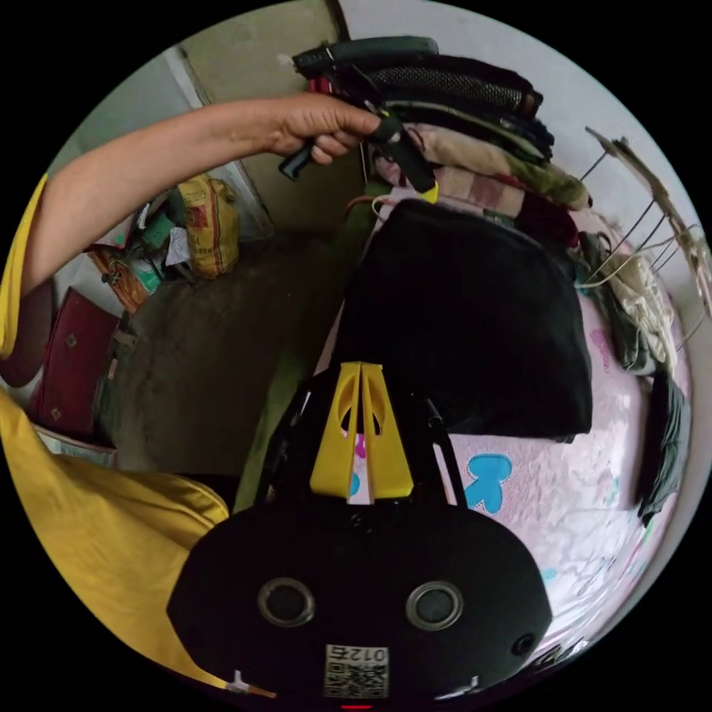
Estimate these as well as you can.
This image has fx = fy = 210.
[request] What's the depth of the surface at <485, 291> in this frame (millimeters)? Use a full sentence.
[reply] Looking through the camera, the surface at <485, 291> is about 209 millimeters away.
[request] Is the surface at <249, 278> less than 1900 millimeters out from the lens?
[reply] Yes.
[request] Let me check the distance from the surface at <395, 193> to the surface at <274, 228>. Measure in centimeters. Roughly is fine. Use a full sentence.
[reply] The direct distance between the surface at <395, 193> and the surface at <274, 228> works out to 154 centimeters.
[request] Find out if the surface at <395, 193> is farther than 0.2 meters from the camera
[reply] Yes.
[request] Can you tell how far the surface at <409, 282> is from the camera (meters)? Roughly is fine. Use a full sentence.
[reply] From where the picture was taken, the surface at <409, 282> is about 0.22 meters away.
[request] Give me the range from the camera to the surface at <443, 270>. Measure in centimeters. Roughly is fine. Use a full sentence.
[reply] The surface at <443, 270> lies at roughly 22 centimeters from the camera.
